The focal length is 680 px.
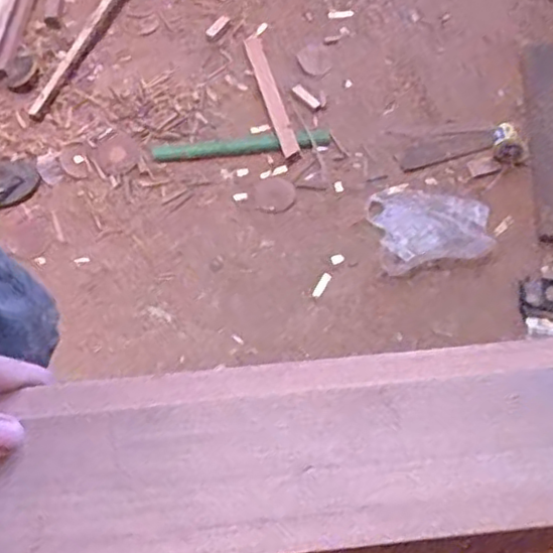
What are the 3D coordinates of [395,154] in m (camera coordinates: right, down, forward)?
(0.276, -0.282, 1.621)

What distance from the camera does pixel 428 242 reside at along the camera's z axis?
148.3 centimetres

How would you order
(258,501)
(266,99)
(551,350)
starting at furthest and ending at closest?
1. (266,99)
2. (551,350)
3. (258,501)

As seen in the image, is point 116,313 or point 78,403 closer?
point 78,403

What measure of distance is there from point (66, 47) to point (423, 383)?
1.62 metres

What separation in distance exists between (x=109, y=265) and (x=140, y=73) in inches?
20.70

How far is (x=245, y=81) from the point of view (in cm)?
168.0

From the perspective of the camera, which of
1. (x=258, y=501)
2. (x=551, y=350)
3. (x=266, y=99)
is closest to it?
(x=258, y=501)

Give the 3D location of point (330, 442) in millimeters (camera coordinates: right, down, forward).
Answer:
(26, 79, 320)

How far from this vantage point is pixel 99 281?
144.1cm

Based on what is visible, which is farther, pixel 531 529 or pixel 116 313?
pixel 116 313

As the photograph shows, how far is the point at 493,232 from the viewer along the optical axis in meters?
1.46

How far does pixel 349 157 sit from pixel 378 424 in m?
1.30

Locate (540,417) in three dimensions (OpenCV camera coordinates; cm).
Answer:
(12.6, 6.8, 32.8)

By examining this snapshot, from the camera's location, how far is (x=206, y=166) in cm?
157.1

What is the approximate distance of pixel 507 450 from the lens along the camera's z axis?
32.0 cm

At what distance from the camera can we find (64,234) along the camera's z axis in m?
1.46

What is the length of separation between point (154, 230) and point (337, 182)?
42.2 centimetres

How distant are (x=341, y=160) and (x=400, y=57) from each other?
36.8 centimetres

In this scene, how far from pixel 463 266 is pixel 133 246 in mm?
702

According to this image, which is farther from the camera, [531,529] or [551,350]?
[551,350]

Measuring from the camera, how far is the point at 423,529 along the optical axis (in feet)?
1.00

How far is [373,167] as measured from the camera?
158.0 cm
